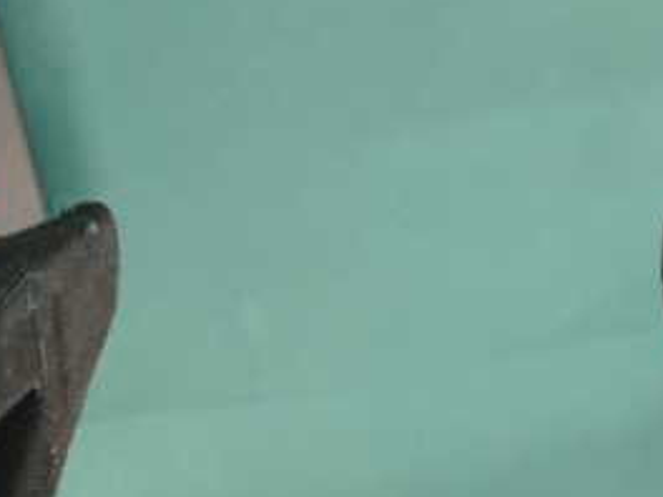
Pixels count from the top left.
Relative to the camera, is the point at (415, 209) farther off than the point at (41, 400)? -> yes
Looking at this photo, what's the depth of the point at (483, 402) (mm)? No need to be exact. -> 457
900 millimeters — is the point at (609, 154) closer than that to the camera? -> yes
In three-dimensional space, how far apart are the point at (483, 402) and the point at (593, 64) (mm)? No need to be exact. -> 106
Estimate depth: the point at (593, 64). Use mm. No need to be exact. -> 409
